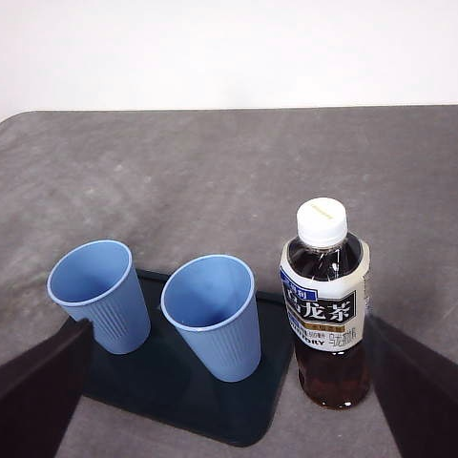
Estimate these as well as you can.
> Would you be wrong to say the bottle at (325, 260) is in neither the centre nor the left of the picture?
no
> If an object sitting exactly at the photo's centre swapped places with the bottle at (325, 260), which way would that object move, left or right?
right
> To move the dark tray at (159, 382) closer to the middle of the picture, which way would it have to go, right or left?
right
